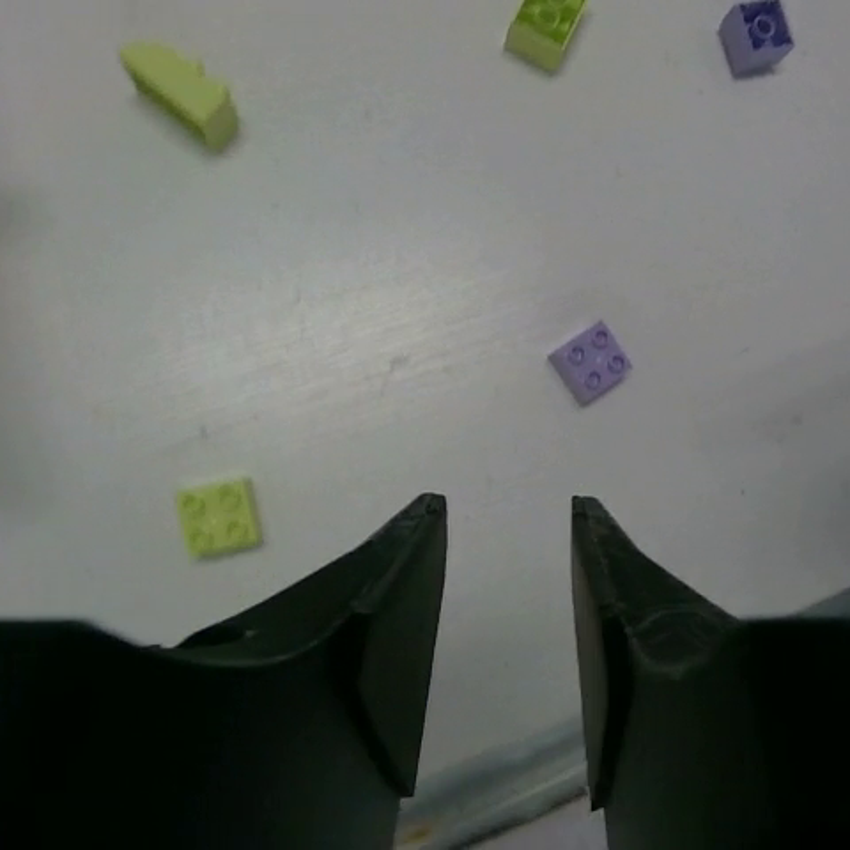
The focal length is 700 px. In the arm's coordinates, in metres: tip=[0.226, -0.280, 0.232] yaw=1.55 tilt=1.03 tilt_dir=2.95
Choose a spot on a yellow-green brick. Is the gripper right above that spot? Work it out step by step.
Yellow-green brick: pixel (542, 27)
Spot straight below the gripper: (407, 511)
Offset right in the picture ≈ 0.064 m
Offset up in the picture ≈ 0.263 m
Picture right, in the arm's axes = (cos(yaw), sin(yaw)) = (cos(1.55), sin(1.55)) = (0.021, 1.000)
Picture up, in the arm's axes = (-sin(yaw), cos(yaw)) = (-1.000, 0.021)
Move = offset right × picture right + offset up × picture up = 0.064 × (0.021, 1.000) + 0.263 × (-1.000, 0.021) = (-0.262, 0.070) m
Goal = tip + move = (0.226, -0.280) + (-0.262, 0.070) = (-0.036, -0.210) m
Distance to move = √((-0.262)² + 0.070²) = 0.271 m
Lined up (within 0.02 m)? 0.271 ≥ 0.02, so no
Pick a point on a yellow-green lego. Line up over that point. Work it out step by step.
Yellow-green lego: pixel (174, 80)
Spot straight below the gripper: (407, 511)
Offset right in the picture ≈ -0.116 m
Offset up in the picture ≈ 0.199 m
Picture right, in the arm's axes = (cos(yaw), sin(yaw)) = (cos(1.55), sin(1.55)) = (0.021, 1.000)
Picture up, in the arm's axes = (-sin(yaw), cos(yaw)) = (-1.000, 0.021)
Move = offset right × picture right + offset up × picture up = -0.116 × (0.021, 1.000) + 0.199 × (-1.000, 0.021) = (-0.201, -0.112) m
Goal = tip + move = (0.226, -0.280) + (-0.201, -0.112) = (0.025, -0.392) m
Distance to move = √((-0.201)² + (-0.112)²) = 0.230 m
Lined up before moving (within 0.02 m)? 0.230 ≥ 0.02, so no
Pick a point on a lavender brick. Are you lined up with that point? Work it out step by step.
Lavender brick: pixel (590, 362)
Spot straight below the gripper: (407, 511)
Offset right in the picture ≈ 0.092 m
Offset up in the picture ≈ 0.079 m
Picture right, in the arm's axes = (cos(yaw), sin(yaw)) = (cos(1.55), sin(1.55)) = (0.021, 1.000)
Picture up, in the arm's axes = (-sin(yaw), cos(yaw)) = (-1.000, 0.021)
Move = offset right × picture right + offset up × picture up = 0.092 × (0.021, 1.000) + 0.079 × (-1.000, 0.021) = (-0.077, 0.094) m
Goal = tip + move = (0.226, -0.280) + (-0.077, 0.094) = (0.149, -0.186) m
Distance to move = √((-0.077)² + 0.094²) = 0.122 m
Lined up (within 0.02 m)? 0.122 ≥ 0.02, so no
